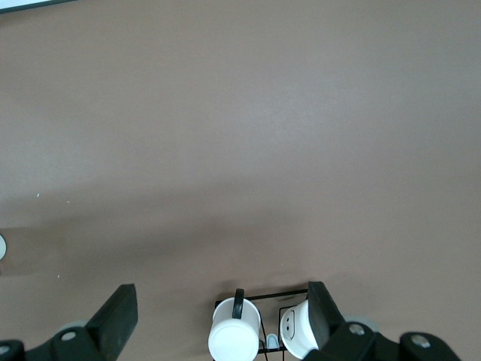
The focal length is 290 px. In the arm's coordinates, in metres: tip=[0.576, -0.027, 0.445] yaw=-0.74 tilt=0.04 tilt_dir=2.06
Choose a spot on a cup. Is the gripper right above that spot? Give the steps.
Cup: at (236, 320)
Where the gripper would land: (244, 188)
Offset right in the picture ≈ -0.012 m
Offset up in the picture ≈ -0.210 m
Picture right, in the arm's axes = (cos(yaw), sin(yaw)) = (cos(-0.74), sin(-0.74)) = (0.738, -0.674)
Picture up, in the arm's axes = (-sin(yaw), cos(yaw)) = (0.674, 0.738)
Move = offset right * picture right + offset up * picture up = -0.012 * (0.738, -0.674) + (-0.210) * (0.674, 0.738) = (-0.150, -0.147) m
New position = tip + move = (0.576, -0.027) + (-0.150, -0.147) = (0.426, -0.174) m
Distance to move = sqrt((-0.150)^2 + (-0.147)^2) = 0.210 m
Lined up (within 0.02 m)? 0.210 >= 0.02, so no
